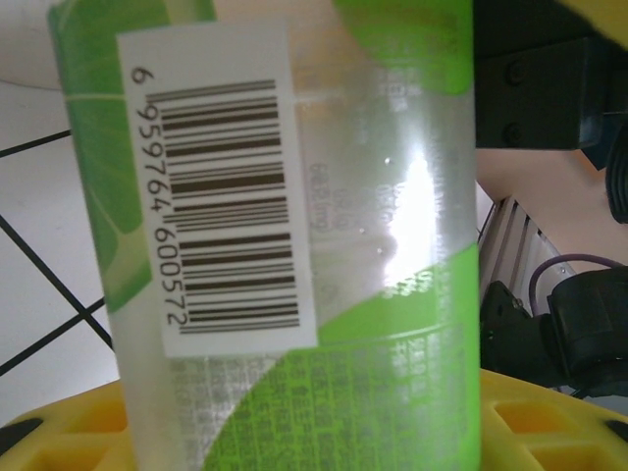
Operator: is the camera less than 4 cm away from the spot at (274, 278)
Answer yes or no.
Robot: No.
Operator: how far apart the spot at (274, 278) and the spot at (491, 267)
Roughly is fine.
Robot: 48 cm.
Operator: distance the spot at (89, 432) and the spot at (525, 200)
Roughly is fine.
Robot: 66 cm.
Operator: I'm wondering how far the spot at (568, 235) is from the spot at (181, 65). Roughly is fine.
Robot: 69 cm.
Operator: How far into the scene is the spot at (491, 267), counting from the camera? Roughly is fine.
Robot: 47 cm.
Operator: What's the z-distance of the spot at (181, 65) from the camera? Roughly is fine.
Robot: 5 cm.
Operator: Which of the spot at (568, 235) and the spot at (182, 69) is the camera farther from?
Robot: The spot at (568, 235).
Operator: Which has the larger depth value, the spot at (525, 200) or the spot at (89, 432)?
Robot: The spot at (525, 200).
